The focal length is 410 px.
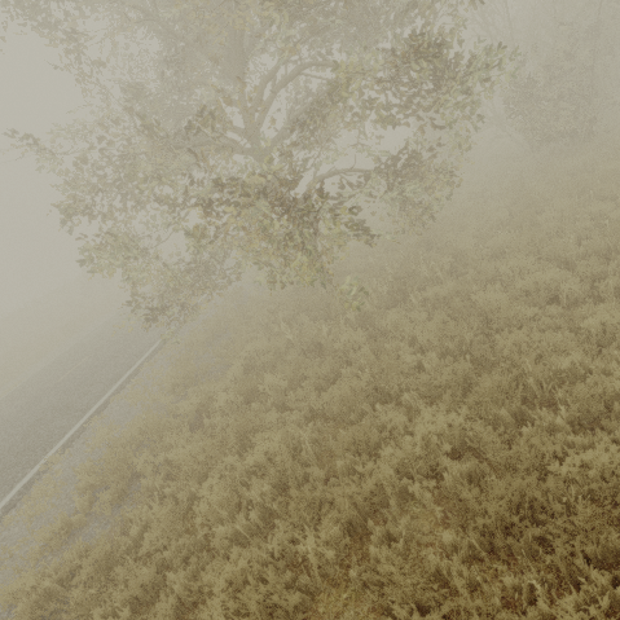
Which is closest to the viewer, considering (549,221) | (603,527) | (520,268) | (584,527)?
(603,527)

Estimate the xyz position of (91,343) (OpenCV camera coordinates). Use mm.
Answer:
(-9258, 1421, 17636)

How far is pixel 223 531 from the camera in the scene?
18.0ft

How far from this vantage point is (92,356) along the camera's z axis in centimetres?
1554

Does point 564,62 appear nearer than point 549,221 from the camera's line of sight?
No

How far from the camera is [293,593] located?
4365mm

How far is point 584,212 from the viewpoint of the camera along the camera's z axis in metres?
9.81

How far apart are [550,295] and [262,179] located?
578 cm

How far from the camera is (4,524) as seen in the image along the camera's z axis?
25.6 ft

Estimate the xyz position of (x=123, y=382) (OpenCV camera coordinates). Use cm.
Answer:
(-541, 210, 1210)

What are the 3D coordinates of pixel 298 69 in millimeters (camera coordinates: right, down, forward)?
(-259, -5438, 9311)

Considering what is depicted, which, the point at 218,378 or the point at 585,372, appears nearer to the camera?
the point at 585,372

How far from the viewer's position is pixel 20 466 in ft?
31.4

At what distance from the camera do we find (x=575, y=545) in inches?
142

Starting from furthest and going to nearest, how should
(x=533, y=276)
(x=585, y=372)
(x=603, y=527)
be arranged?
(x=533, y=276)
(x=585, y=372)
(x=603, y=527)

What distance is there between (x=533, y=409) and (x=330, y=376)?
11.4ft

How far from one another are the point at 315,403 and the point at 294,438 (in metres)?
0.83

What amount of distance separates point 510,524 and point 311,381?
4134 mm

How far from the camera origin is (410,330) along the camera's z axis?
7.88 m

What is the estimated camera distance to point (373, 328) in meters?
9.21

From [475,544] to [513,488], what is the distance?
64 centimetres

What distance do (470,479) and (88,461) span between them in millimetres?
7147

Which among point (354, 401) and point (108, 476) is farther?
point (108, 476)
